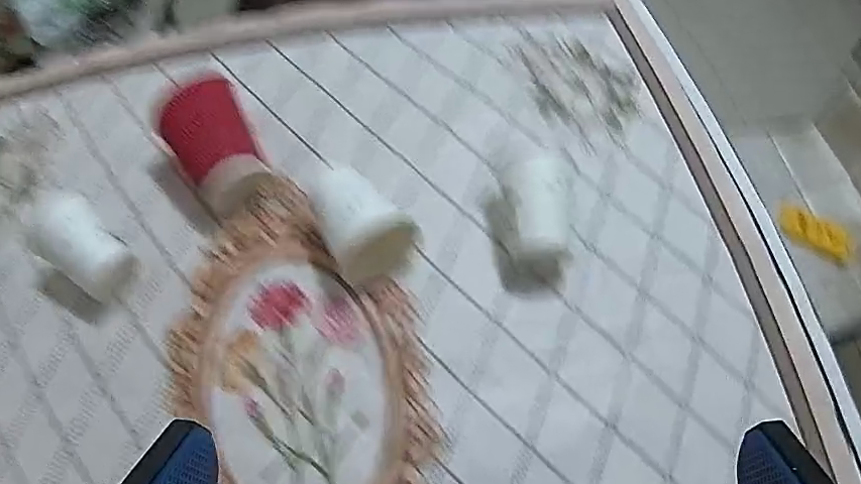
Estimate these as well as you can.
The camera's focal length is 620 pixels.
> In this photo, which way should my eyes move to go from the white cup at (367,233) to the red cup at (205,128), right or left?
left
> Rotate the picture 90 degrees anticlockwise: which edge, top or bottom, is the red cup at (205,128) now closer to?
bottom
